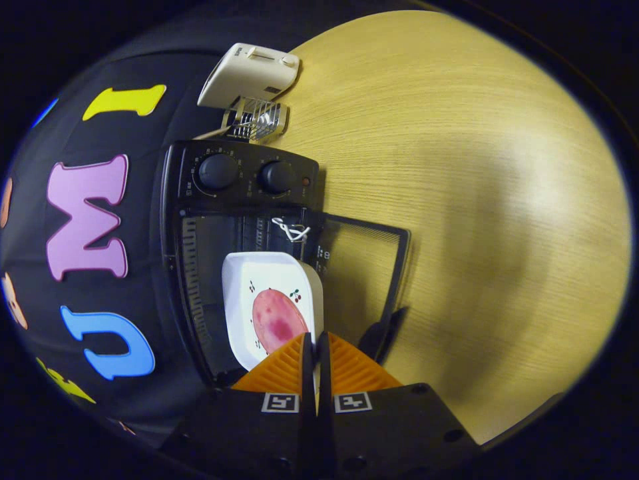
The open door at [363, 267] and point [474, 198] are 14.4 centimetres apart.
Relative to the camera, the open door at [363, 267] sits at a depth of 23.7 centimetres.
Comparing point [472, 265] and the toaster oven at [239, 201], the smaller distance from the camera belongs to point [472, 265].
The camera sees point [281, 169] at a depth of 20.3 centimetres.
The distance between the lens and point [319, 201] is 27.7 centimetres.
